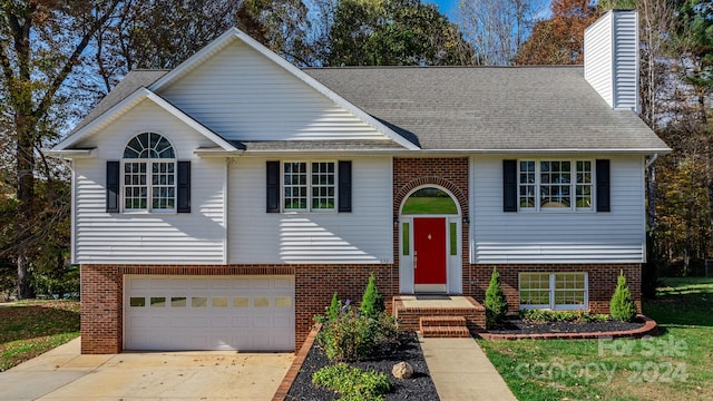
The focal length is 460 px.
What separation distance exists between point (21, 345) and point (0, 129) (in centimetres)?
1068

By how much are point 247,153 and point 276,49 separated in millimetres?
19123

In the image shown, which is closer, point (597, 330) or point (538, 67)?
point (597, 330)

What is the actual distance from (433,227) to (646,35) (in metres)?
17.9

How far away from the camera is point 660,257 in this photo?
19.4 m

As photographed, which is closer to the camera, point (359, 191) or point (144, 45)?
point (359, 191)

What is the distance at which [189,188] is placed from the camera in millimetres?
11164

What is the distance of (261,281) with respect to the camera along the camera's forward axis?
11.9 m

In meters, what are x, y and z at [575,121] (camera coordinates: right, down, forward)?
(5.84, -2.10, 12.23)

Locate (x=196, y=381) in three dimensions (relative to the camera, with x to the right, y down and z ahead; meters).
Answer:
(-3.29, 3.73, 9.45)

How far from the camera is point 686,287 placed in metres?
18.2

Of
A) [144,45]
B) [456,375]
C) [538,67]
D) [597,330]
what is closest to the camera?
[456,375]

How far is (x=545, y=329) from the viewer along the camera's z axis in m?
10.8

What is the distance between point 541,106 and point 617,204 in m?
3.36

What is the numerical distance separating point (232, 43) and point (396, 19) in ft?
66.1

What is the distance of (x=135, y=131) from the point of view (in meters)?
11.1

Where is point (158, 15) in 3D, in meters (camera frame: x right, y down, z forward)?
(-10.42, -9.77, 24.16)

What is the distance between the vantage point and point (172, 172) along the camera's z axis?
11203 mm

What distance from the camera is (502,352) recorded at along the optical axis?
9.30m

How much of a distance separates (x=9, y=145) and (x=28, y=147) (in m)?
0.97

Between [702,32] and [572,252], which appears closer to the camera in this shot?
[572,252]

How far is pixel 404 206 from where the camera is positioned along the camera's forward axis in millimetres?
11820

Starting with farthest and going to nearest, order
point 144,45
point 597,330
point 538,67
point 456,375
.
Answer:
point 144,45
point 538,67
point 597,330
point 456,375
